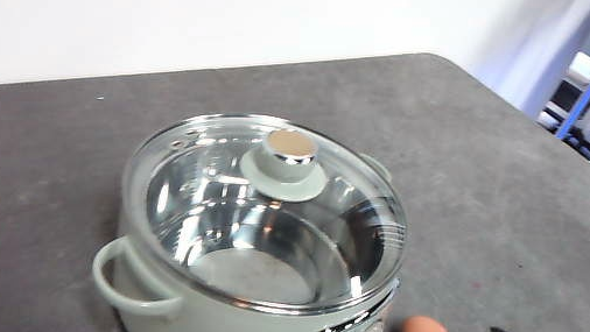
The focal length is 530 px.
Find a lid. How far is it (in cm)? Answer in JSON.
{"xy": [265, 212], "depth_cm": 54.0}
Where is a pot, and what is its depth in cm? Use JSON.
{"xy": [257, 253], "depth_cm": 56.4}
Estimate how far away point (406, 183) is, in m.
0.762
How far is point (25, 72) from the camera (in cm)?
70.6
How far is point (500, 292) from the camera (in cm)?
64.2
